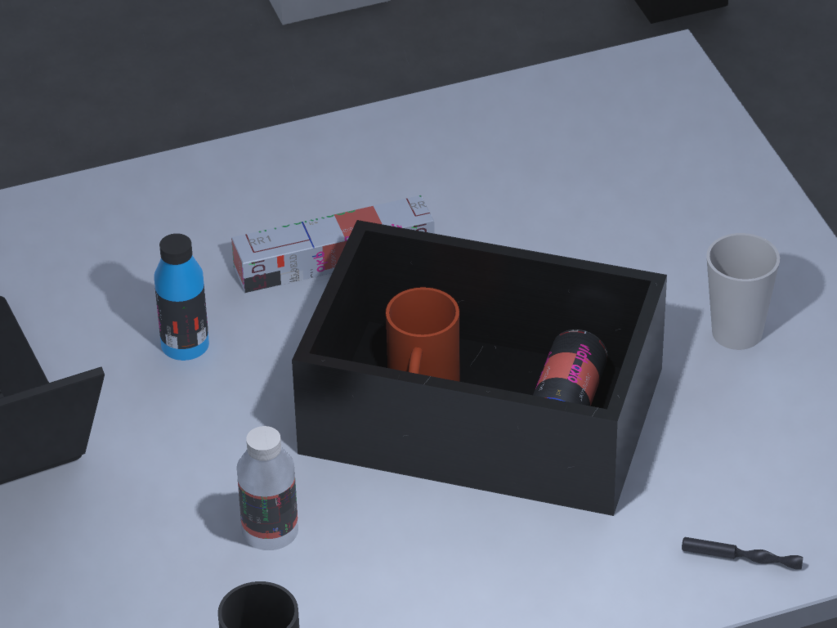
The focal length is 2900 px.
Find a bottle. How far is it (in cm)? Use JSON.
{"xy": [181, 300], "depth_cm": 272.5}
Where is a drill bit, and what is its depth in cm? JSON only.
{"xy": [736, 552], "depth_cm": 256.9}
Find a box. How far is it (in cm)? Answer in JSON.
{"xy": [315, 243], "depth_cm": 284.0}
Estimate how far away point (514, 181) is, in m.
2.97
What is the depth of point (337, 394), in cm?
261.3
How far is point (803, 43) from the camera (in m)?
4.31
